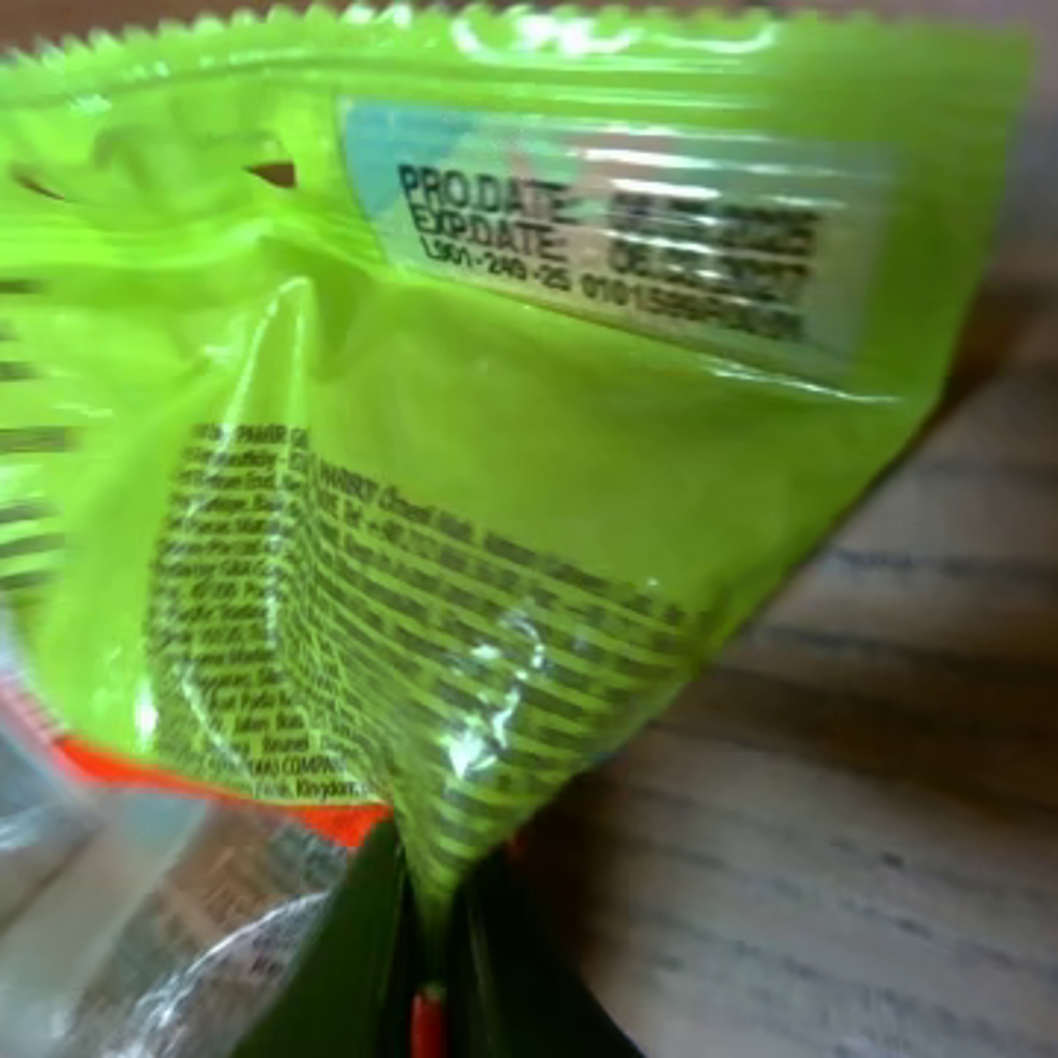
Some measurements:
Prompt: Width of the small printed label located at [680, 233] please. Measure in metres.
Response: Measured across, the small printed label located at [680, 233] comes to 0.02 metres.

